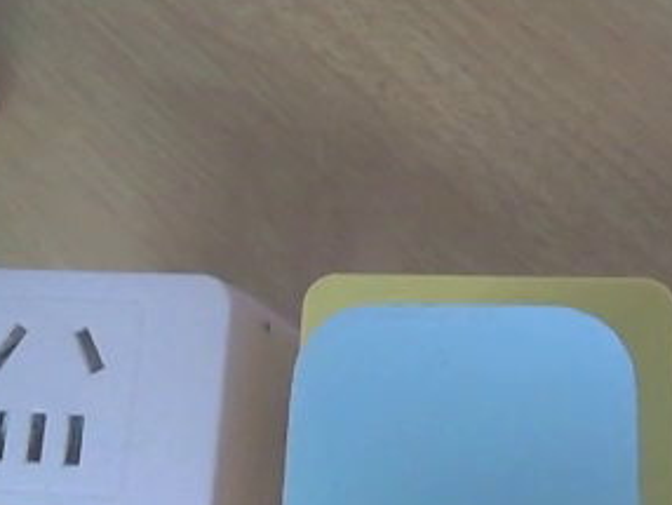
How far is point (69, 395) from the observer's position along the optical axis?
0.492 feet

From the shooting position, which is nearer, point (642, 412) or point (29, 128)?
point (642, 412)

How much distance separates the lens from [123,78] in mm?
264

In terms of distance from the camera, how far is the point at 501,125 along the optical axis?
9.42 inches

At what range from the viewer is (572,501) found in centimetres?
7.2

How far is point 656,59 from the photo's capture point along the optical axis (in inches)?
9.29

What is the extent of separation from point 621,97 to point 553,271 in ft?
0.16

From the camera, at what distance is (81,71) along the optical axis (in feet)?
0.88

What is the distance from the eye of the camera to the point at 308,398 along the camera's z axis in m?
0.08

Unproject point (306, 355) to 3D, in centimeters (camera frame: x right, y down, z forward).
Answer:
(-0.2, 0.9, 7.7)

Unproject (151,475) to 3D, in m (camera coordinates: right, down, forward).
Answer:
(-0.028, 0.034, 0.144)

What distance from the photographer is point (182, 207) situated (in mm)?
250

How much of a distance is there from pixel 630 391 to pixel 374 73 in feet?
0.61

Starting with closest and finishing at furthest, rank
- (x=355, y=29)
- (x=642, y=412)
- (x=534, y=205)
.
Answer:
(x=642, y=412), (x=534, y=205), (x=355, y=29)

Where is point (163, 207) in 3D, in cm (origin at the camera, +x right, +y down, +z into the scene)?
(-4.5, -1.1, 25.1)

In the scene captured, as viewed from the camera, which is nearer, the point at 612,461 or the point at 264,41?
the point at 612,461

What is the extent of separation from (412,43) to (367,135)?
0.03 metres

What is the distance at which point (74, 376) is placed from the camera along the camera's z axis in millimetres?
151

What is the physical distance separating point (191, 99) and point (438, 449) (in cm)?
19.8

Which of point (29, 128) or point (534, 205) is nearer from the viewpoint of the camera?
point (534, 205)

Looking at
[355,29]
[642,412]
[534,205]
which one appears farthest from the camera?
[355,29]

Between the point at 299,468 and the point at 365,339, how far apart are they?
12 mm

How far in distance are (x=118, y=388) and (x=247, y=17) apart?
0.465 ft
